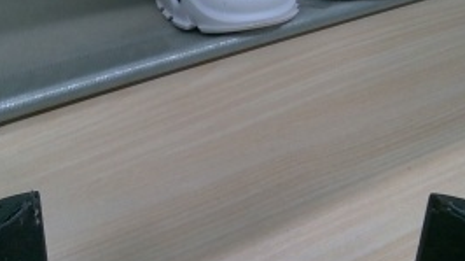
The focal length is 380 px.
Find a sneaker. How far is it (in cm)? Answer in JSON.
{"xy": [215, 4], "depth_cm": 20.5}
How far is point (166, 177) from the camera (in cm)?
17.4
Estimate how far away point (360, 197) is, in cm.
17.3
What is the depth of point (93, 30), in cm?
22.4
